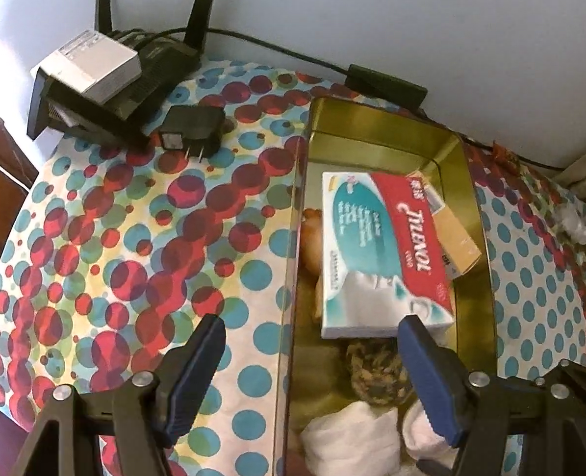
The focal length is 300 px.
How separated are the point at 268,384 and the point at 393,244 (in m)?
0.12

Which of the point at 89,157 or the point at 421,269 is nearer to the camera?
the point at 421,269

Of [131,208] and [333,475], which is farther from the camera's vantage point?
[131,208]

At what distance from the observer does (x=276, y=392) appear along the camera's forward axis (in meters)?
0.18

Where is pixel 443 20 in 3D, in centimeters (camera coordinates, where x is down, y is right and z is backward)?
(-22.3, 14.9, -21.9)

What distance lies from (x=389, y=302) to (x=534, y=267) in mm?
263

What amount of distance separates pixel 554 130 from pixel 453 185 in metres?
0.20

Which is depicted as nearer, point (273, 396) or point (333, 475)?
point (333, 475)

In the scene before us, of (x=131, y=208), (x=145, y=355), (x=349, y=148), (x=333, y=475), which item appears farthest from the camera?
(x=349, y=148)

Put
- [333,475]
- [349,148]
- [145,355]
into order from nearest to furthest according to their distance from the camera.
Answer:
[333,475] < [145,355] < [349,148]

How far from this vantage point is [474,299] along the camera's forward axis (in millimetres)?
198

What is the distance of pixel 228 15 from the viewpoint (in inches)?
10.95

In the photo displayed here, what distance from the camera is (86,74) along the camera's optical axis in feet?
0.59

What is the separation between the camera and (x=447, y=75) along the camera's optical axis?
27.3 cm

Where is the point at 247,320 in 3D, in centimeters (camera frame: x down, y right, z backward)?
(5.7, -3.2, -20.0)

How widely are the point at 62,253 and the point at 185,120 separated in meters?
0.15

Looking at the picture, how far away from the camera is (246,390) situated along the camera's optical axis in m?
0.18

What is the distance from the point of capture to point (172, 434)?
0.198ft

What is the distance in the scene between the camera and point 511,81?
240 millimetres

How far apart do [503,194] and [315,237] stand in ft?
0.88

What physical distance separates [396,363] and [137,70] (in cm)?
29.8

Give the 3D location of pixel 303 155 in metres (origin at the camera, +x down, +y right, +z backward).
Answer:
(-0.058, 0.007, -0.205)

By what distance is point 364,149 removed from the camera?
26.6 centimetres
